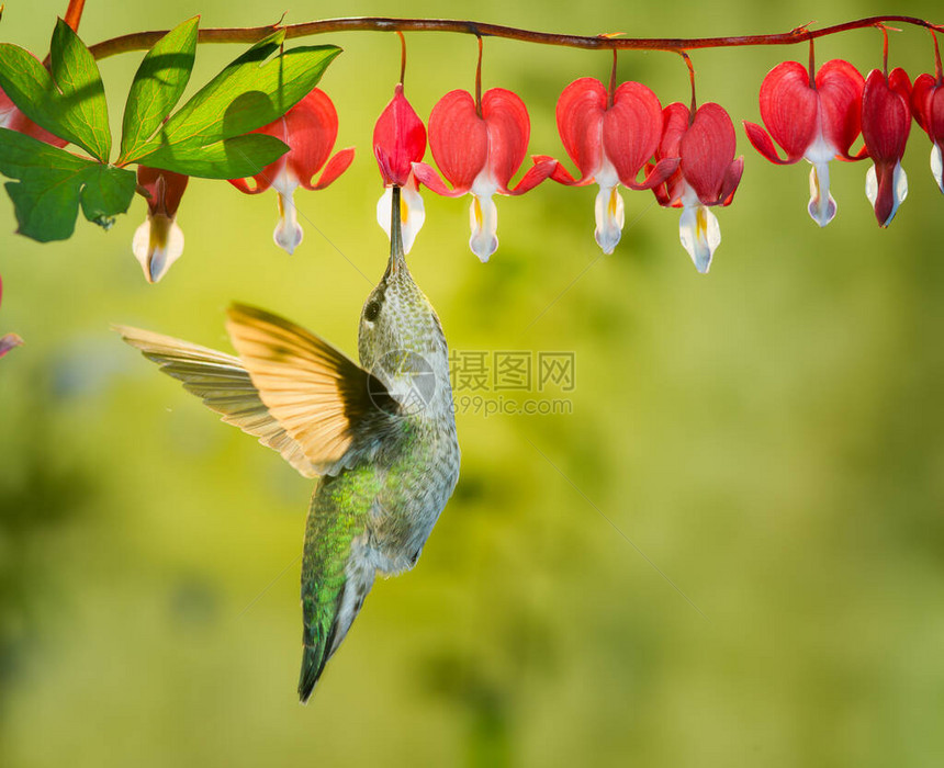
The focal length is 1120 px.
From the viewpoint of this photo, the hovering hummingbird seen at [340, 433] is 8.1 inches away.
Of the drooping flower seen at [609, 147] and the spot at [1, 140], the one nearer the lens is the spot at [1, 140].
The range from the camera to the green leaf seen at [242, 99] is 7.4 inches.
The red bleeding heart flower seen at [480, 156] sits 8.4 inches from the camera.
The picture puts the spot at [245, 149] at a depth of 7.5 inches.
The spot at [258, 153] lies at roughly 7.5 inches from the camera.
